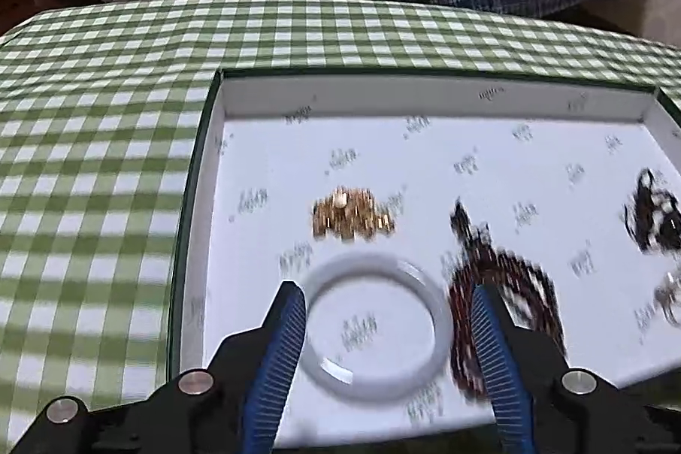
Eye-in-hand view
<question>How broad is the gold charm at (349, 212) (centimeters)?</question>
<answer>My estimate is 4.0 cm.</answer>
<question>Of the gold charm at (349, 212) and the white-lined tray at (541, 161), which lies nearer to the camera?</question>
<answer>The gold charm.</answer>
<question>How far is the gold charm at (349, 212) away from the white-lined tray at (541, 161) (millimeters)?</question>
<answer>Around 132 mm.</answer>
